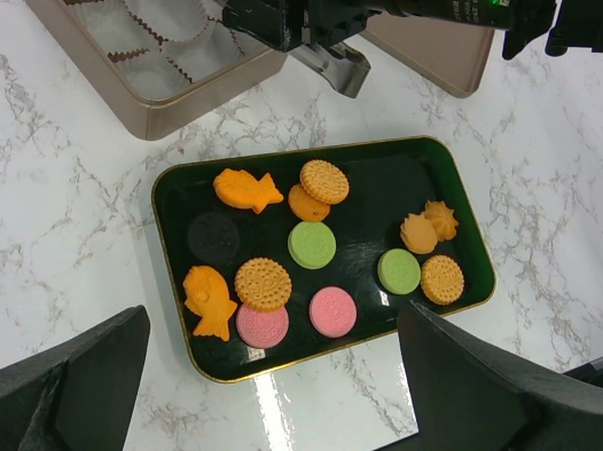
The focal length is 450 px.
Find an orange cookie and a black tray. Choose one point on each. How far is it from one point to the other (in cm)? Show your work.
Orange cookie: at (311, 210), depth ≈ 40.7 cm
Black tray: at (396, 175), depth ≈ 46.6 cm
Difference in the image plane ≈ 10.2 cm
Depth difference = 46.6 − 40.7 = 5.9 cm
Total distance = √(difference in the image plane² + depth difference²) = √(10.2² + 5.9²) = 11.8 cm
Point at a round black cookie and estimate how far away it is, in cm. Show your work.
Pixel: (212, 230)
Edges: (187, 238), (239, 238)
Size in the image = 239 − 187 = 52 px
Real size ≈ 4.3 cm
Distance from the camera = focal length × real size / size in the image = 450 × 4.3 / 52 = 37.2 cm
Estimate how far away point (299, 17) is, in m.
0.28
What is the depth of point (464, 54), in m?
0.55
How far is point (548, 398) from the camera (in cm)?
7.1
